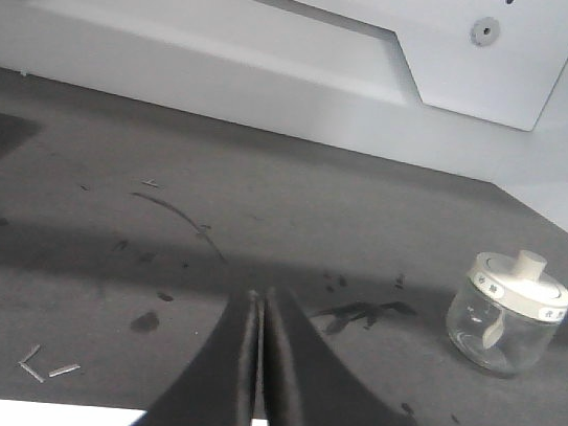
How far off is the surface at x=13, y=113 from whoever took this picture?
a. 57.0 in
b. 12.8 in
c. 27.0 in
c.
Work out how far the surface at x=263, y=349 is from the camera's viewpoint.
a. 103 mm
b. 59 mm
a.
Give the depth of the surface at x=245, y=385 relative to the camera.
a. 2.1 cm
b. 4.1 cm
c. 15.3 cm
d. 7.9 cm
d.
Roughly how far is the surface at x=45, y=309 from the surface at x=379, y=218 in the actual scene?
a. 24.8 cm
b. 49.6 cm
b.
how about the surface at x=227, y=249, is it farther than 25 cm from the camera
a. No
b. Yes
b.
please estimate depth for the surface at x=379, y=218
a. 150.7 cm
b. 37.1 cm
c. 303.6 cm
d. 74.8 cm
d.
